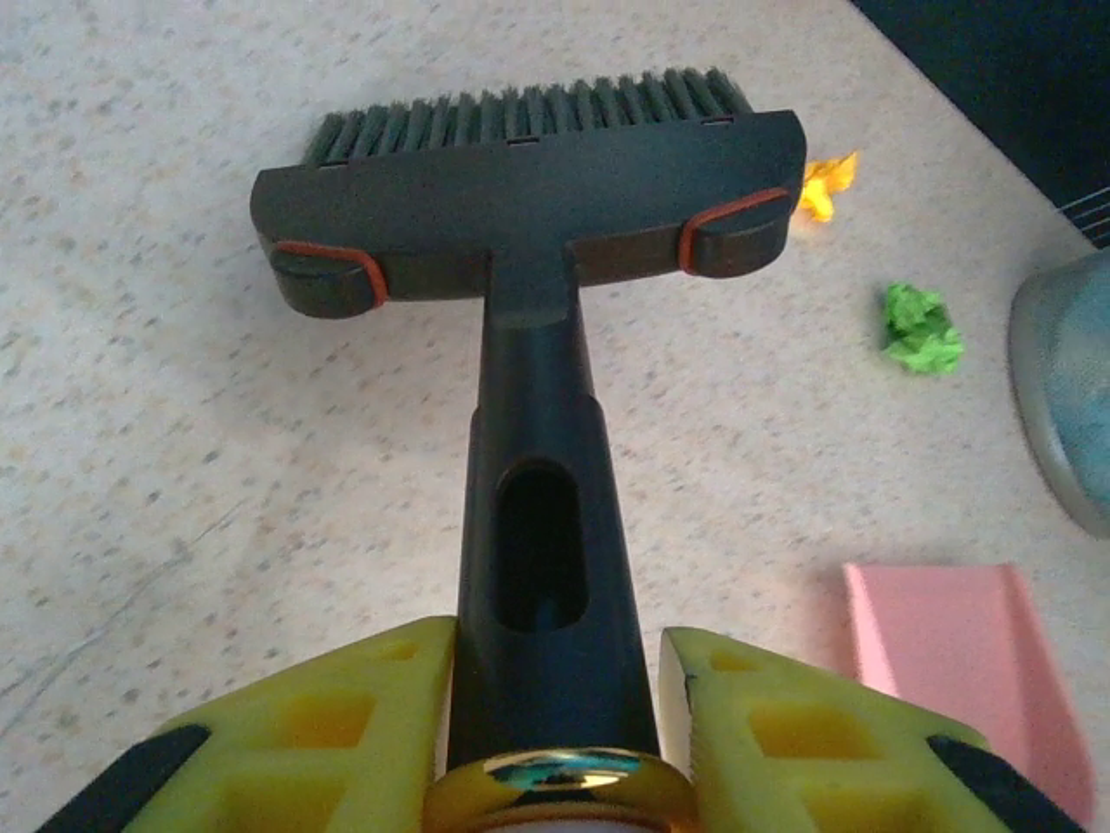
Is more or less of the green scrap at x=920, y=327 found on the photo's right half than on its left half? Format: JSON

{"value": "more"}

If the photo were a map with north at the top, would the orange scrap at x=829, y=183 be north of the green scrap at x=920, y=327? Format: JSON

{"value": "yes"}

Which side of the image is free of the dustpan, right or left? Format: JSON

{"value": "left"}

